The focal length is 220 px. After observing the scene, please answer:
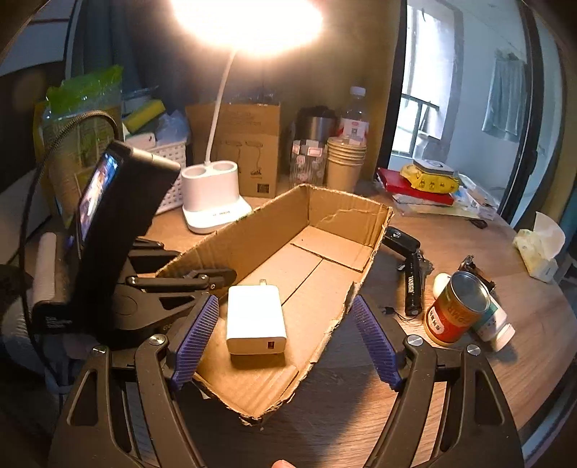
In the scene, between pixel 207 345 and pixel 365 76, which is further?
pixel 365 76

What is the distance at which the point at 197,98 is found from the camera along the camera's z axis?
0.382 m

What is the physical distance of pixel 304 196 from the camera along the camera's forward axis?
30.1 centimetres

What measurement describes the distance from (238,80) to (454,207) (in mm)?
553

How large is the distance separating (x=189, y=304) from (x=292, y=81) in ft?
1.498

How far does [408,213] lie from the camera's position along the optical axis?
396 mm

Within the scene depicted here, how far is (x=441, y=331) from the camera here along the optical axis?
0.166m

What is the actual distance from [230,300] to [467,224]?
1.653 ft

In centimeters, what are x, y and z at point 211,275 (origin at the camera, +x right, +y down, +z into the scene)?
(-6.4, 3.5, 18.5)

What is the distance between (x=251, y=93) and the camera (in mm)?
378

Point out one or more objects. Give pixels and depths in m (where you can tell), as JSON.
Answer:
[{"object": "tissue pack", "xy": [541, 248]}, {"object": "black flashlight", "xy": [413, 284], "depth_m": 0.220}, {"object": "tin can", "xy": [456, 309], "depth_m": 0.150}, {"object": "small white bottle", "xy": [496, 323]}]

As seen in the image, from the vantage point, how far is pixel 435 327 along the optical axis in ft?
0.570

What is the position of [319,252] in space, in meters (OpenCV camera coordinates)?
(0.044, 0.022, 0.281)

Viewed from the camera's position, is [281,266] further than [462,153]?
No

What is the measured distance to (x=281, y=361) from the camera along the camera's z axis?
0.161 m

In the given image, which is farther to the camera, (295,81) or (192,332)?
(295,81)

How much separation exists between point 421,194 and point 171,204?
497 millimetres

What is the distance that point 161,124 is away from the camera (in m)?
0.294
